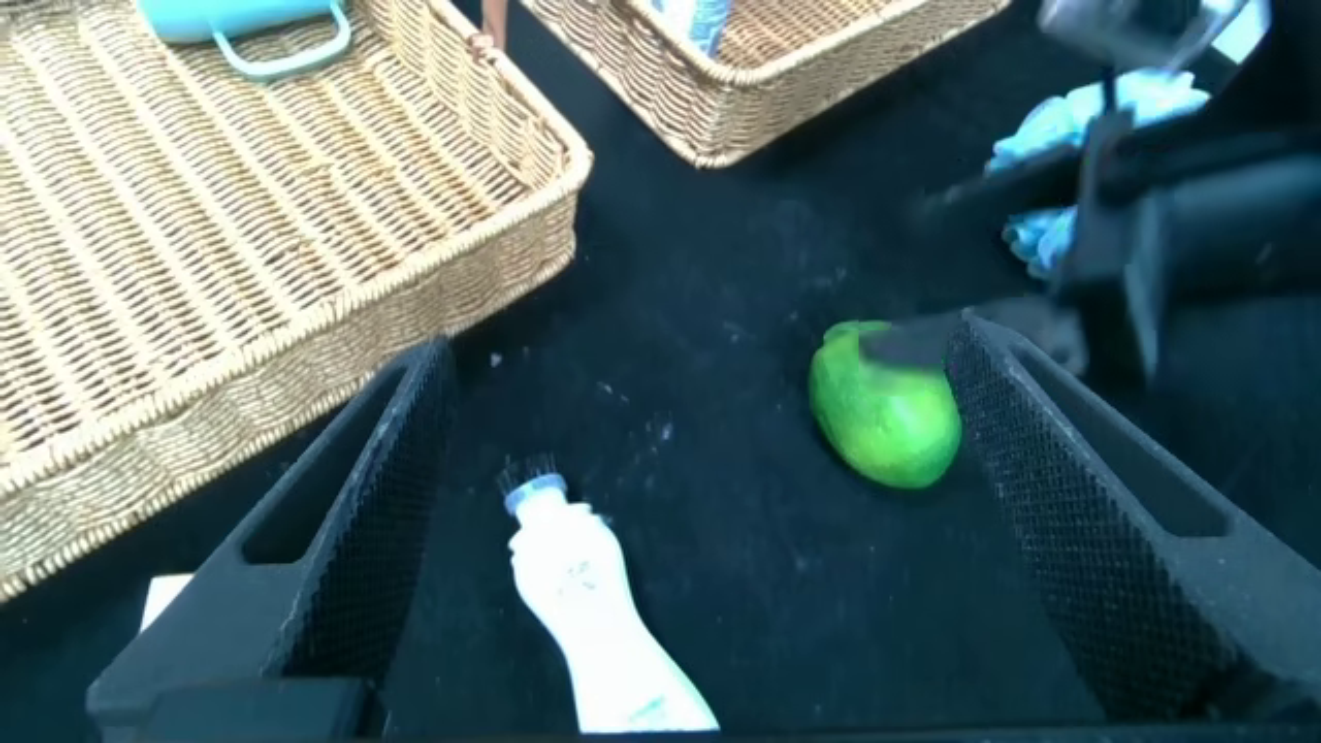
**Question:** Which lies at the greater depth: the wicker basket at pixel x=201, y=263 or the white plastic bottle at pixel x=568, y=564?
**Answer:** wicker basket

